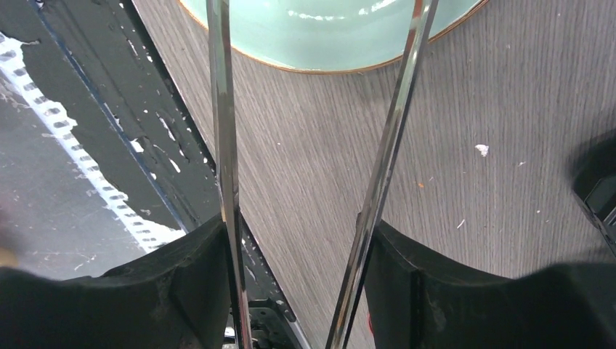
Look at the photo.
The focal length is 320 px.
What distance lies between the pale green plate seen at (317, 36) and the tips of the gripper in cm? A rough figure will do. Reply in plain English. Answer: Roughly 10 centimetres.
